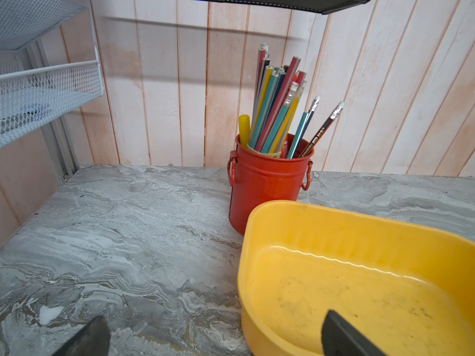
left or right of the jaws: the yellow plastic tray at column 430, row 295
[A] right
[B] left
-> [A] right
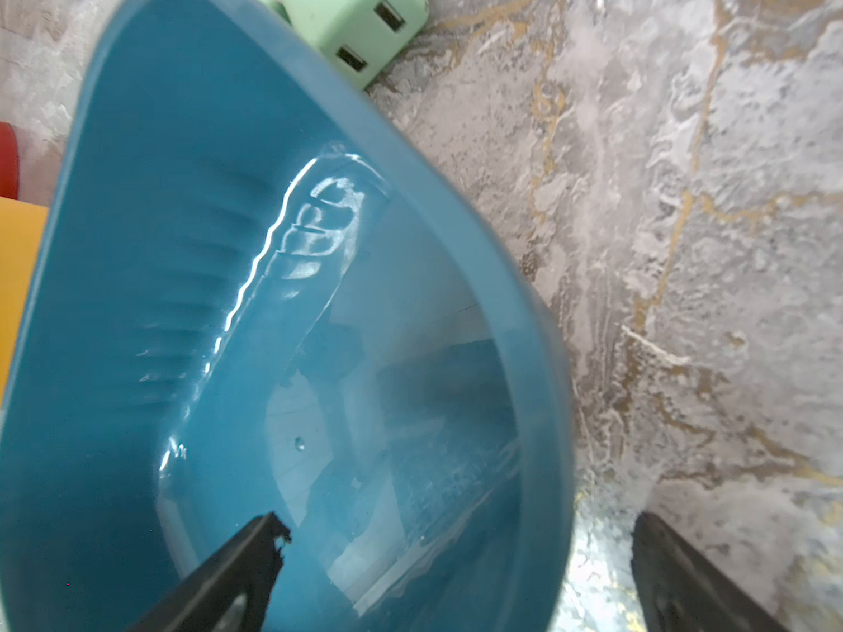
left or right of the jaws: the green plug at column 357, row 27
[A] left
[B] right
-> [A] left
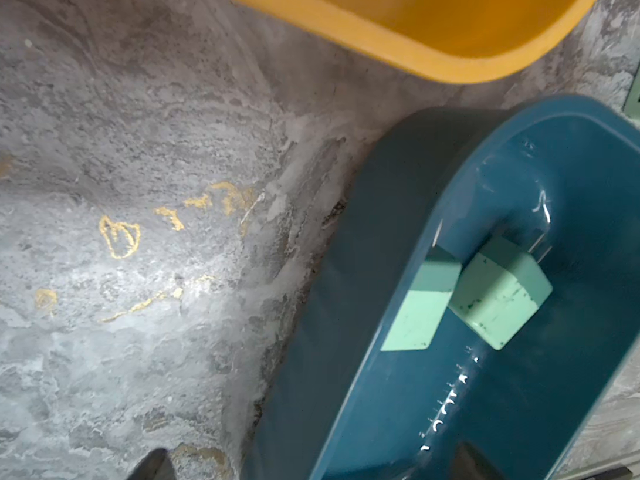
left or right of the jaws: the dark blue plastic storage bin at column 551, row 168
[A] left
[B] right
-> [B] right
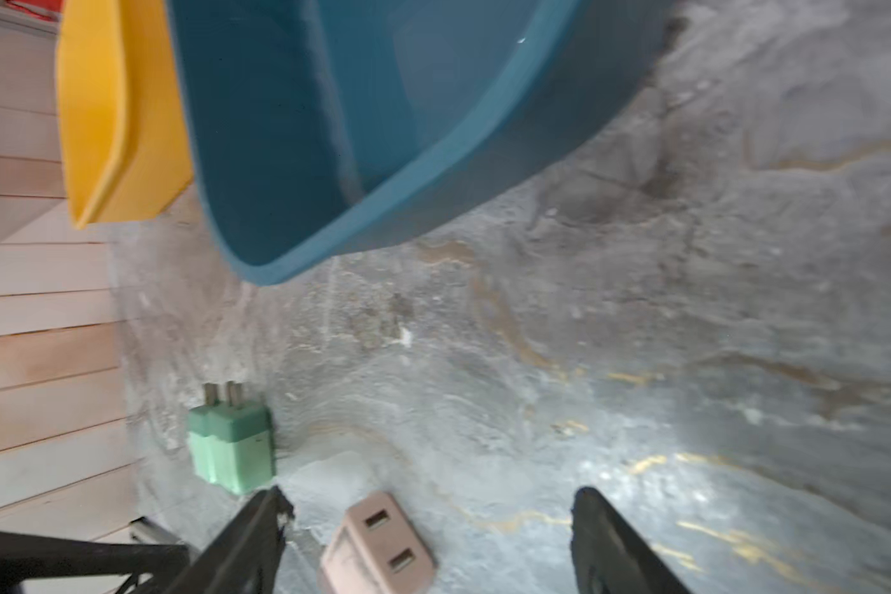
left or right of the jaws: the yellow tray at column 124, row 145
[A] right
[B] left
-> [B] left
